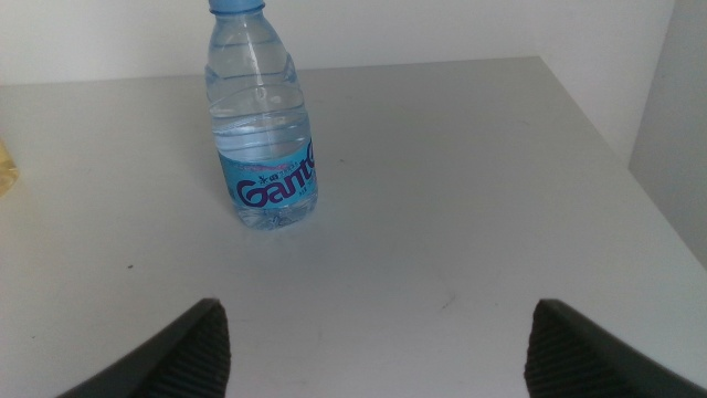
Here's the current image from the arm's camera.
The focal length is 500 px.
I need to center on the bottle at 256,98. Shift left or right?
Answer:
left
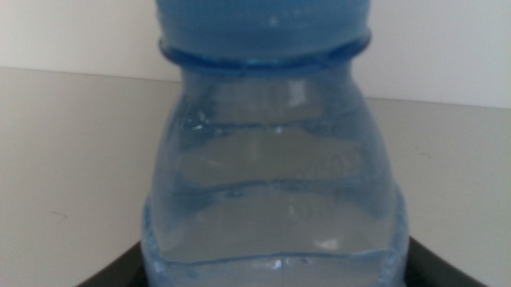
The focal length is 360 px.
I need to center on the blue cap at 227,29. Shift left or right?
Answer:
left
